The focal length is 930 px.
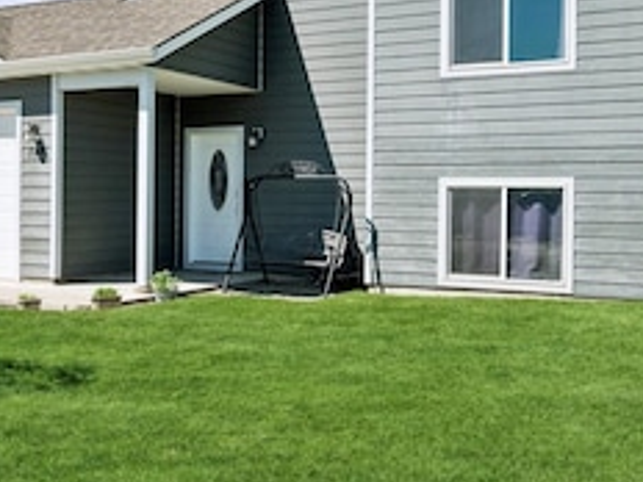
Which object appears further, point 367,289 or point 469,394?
point 367,289

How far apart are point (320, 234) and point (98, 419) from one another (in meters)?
8.18

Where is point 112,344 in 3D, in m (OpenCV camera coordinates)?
(-2.06, 1.01, 9.08)

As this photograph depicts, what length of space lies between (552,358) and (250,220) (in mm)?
7352

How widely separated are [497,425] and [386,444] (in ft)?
2.77

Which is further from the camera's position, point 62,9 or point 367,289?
point 62,9

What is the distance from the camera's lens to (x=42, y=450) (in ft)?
19.6

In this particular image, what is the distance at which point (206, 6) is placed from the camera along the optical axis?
14.1 meters

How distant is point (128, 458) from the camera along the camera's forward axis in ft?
19.1

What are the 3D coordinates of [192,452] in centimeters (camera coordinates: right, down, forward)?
(-82, 133, 590)

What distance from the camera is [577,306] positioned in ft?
35.4

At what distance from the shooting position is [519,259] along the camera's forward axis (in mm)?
12537

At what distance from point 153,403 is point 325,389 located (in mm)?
1328

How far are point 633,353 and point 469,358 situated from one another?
143 cm

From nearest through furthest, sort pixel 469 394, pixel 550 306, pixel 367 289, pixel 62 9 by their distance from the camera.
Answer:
pixel 469 394 → pixel 550 306 → pixel 367 289 → pixel 62 9

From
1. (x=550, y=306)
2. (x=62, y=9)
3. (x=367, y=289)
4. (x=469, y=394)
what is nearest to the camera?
(x=469, y=394)

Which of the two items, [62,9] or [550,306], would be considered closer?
[550,306]

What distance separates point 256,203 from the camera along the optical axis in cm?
1512

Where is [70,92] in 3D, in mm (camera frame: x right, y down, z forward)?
(-3814, -2257, 13818)

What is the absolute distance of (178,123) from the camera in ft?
51.3

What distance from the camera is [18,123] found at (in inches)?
547

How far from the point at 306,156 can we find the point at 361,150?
979 millimetres

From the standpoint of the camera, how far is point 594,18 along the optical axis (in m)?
11.9
